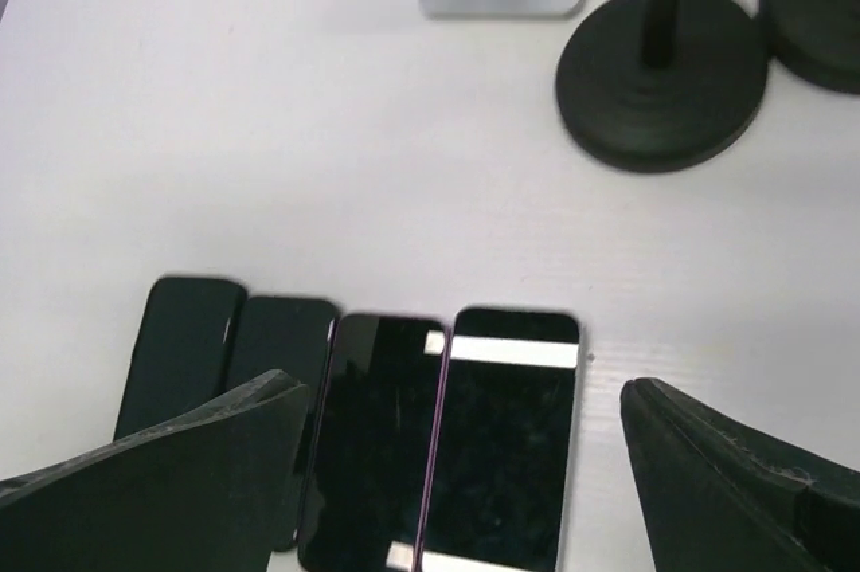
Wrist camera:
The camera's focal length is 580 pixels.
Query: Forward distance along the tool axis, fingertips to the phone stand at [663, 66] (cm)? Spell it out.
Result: Twenty-one centimetres.
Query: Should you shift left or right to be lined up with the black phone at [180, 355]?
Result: Left.
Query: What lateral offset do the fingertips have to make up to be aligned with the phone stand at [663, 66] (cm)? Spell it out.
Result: Right by ten centimetres.
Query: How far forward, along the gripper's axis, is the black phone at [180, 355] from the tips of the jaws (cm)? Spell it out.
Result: Fourteen centimetres.
